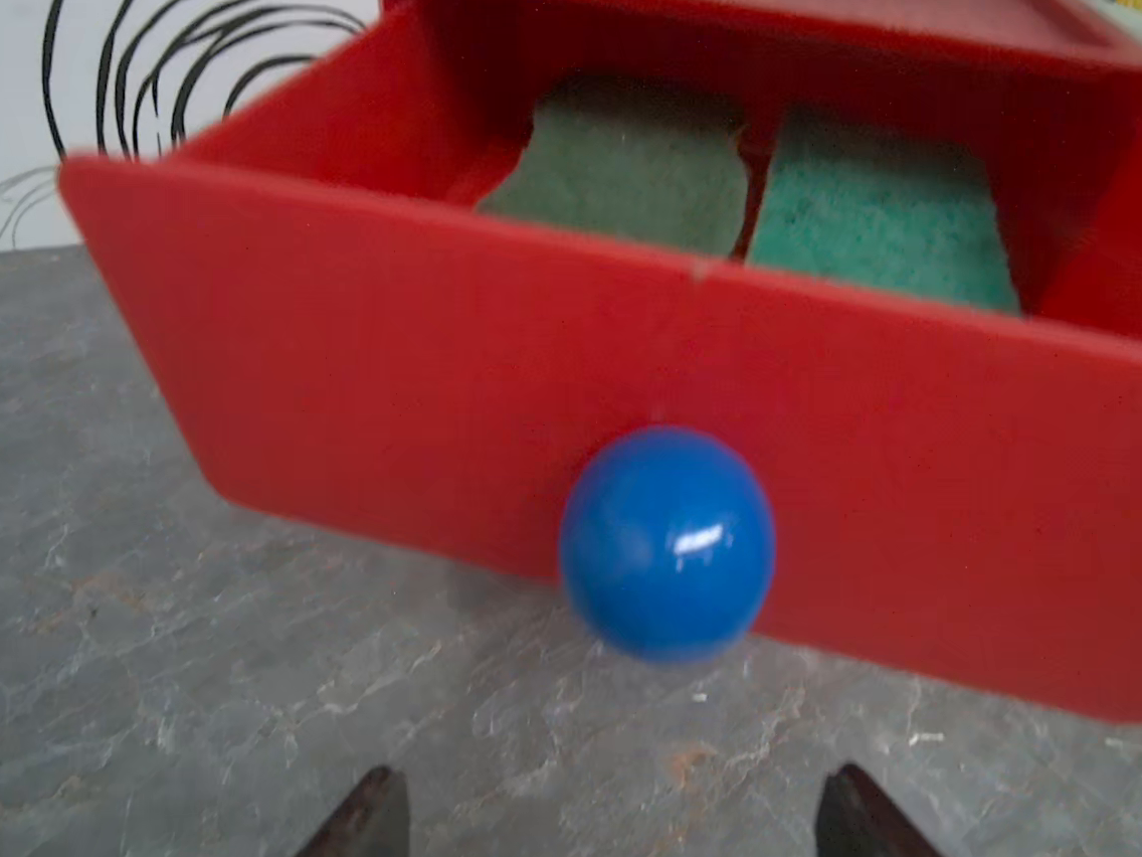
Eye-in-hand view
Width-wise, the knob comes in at 30 mm.
